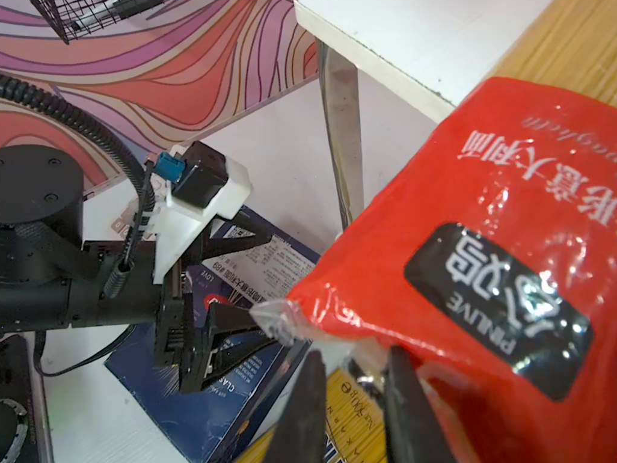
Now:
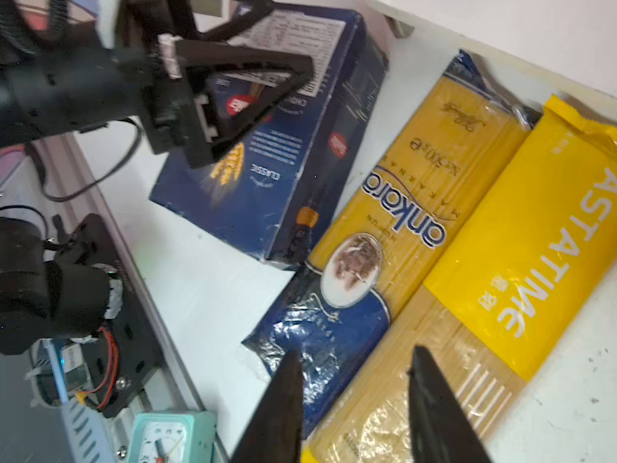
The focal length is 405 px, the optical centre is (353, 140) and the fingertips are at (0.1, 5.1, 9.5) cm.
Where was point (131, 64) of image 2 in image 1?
[173, 311]
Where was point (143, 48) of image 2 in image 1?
[177, 281]
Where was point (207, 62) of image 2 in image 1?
[231, 329]
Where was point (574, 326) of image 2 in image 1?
out of view
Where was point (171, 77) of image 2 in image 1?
[198, 325]
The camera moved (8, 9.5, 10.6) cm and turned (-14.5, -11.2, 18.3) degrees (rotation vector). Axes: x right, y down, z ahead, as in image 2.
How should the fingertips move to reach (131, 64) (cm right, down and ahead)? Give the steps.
Same point in image 1: (173, 311)
Lens distortion: small
Corrected for the turn = (173, 311) rotated by (14.5, 11.2, -18.3) degrees = (309, 225)
Parallax in x = 309 - 131 = 178 px
Pixels from centre = 309 - 353 = -44 px
Depth = (focal length * move right - pixels from centre * move ahead) / parallax = (405 * 8 - (-44) * 10.6) / 178 = (3240 - (-466.4)) / 178 = 3706.4 / 178 = 20.8 cm
Right of the camera: about -11.4 cm
Down from the camera: about -3.6 cm
Offset = (right, down, depth) - fingertips = (-11.4, -3.6, 20.8) - (0.1, 5.1, 9.5) = (-11.5, -8.7, 11.3) cm
Between the fingers? no
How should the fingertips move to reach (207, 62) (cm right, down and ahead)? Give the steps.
Same point in image 1: (231, 329)
Lens distortion: small, but non-square pixels can throw off triangulation
Depth: about 21.5 cm
Right of the camera: about -7.7 cm
Down from the camera: about -3.9 cm
Offset = (right, down, depth) - fingertips = (-7.7, -3.9, 21.5) - (0.1, 5.1, 9.5) = (-7.8, -9.0, 12.0) cm
Between the fingers? no
